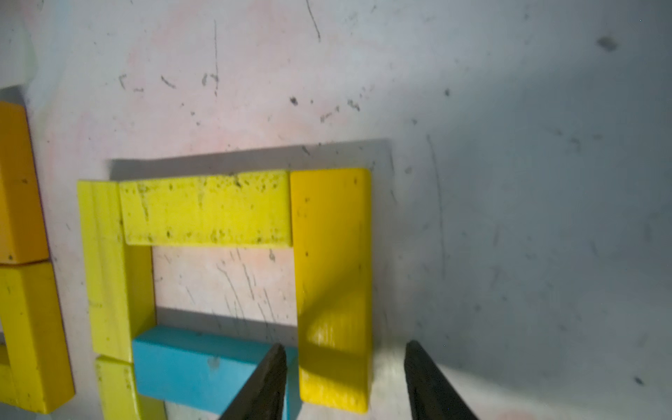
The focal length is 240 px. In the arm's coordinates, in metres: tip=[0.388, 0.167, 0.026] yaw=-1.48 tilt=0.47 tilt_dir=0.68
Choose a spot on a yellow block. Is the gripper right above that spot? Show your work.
Yellow block: at (330, 272)
Where the gripper would land: (341, 350)
Error right in the image ≈ -0.004 m
Error up in the image ≈ 0.031 m
Image right, in the arm's axes = (cos(yaw), sin(yaw)) = (cos(-1.48), sin(-1.48)) = (0.091, -0.996)
Image up, in the arm's axes = (-sin(yaw), cos(yaw)) = (0.996, 0.091)
Move = error right × image right + error up × image up = -0.004 × (0.091, -0.996) + 0.031 × (0.996, 0.091) = (0.031, 0.007) m
New position = tip + move = (0.388, 0.167) + (0.031, 0.007) = (0.419, 0.174) m
Length of the move = √(0.031² + 0.007²) = 0.032 m
Lined up (within 0.02 m)? 0.032 ≥ 0.02, so no
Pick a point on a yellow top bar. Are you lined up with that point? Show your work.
Yellow top bar: at (205, 210)
Where the gripper would land: (341, 350)
Error right in the image ≈ -0.062 m
Error up in the image ≈ 0.052 m
Image right, in the arm's axes = (cos(yaw), sin(yaw)) = (cos(-1.48), sin(-1.48)) = (0.091, -0.996)
Image up, in the arm's axes = (-sin(yaw), cos(yaw)) = (0.996, 0.091)
Move = error right × image right + error up × image up = -0.062 × (0.091, -0.996) + 0.052 × (0.996, 0.091) = (0.046, 0.066) m
New position = tip + move = (0.388, 0.167) + (0.046, 0.066) = (0.434, 0.233) m
Length of the move = √(0.046² + 0.066²) = 0.080 m
Lined up (within 0.02 m)? 0.080 ≥ 0.02, so no
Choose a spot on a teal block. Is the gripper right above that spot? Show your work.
Teal block: at (203, 363)
Where the gripper would land: (341, 350)
Error right in the image ≈ -0.069 m
Error up in the image ≈ -0.018 m
Image right, in the arm's axes = (cos(yaw), sin(yaw)) = (cos(-1.48), sin(-1.48)) = (0.091, -0.996)
Image up, in the arm's axes = (-sin(yaw), cos(yaw)) = (0.996, 0.091)
Move = error right × image right + error up × image up = -0.069 × (0.091, -0.996) + (-0.018) × (0.996, 0.091) = (-0.024, 0.067) m
New position = tip + move = (0.388, 0.167) + (-0.024, 0.067) = (0.364, 0.234) m
Length of the move = √((-0.024)² + 0.067²) = 0.071 m
Lined up (within 0.02 m)? 0.071 ≥ 0.02, so no
